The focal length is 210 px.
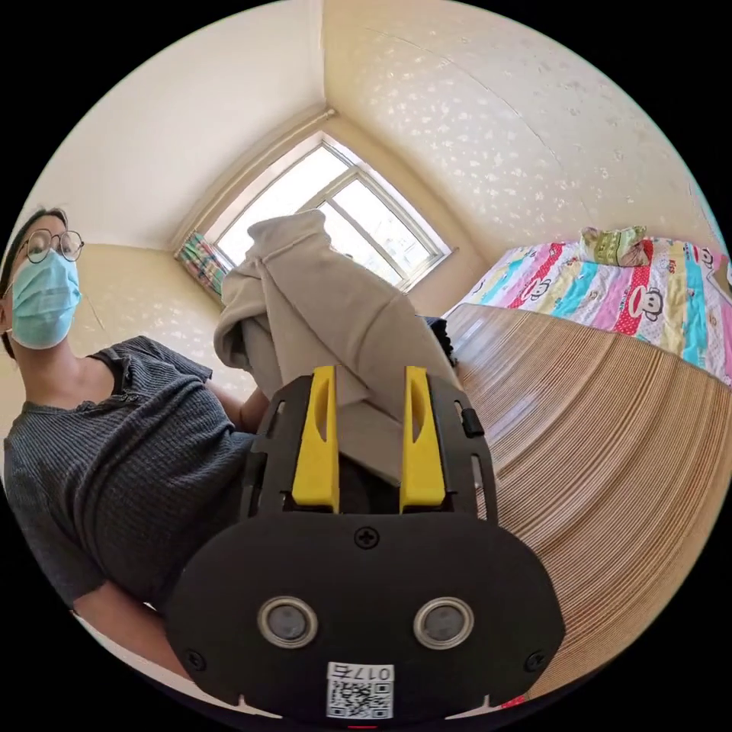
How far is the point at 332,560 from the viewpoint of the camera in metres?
0.040

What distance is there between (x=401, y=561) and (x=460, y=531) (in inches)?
0.69

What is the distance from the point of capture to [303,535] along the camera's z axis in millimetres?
44

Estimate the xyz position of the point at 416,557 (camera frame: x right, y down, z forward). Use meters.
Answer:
(0.012, 0.045, 0.040)

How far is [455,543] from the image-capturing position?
0.042 metres

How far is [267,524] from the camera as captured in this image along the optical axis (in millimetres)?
46

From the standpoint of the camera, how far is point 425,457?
2.76 inches

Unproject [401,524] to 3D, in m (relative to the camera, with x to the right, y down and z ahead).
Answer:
(0.009, 0.039, 0.047)

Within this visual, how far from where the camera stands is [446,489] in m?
0.061

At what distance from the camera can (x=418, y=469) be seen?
0.219 feet

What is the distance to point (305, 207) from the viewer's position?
189.3 centimetres

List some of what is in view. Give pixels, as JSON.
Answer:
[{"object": "small pillow", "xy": [614, 244]}, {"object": "woven straw mat", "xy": [610, 473]}, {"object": "white long sleeve", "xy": [320, 305]}, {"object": "person", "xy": [114, 457]}, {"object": "colourful quilt", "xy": [633, 282]}]
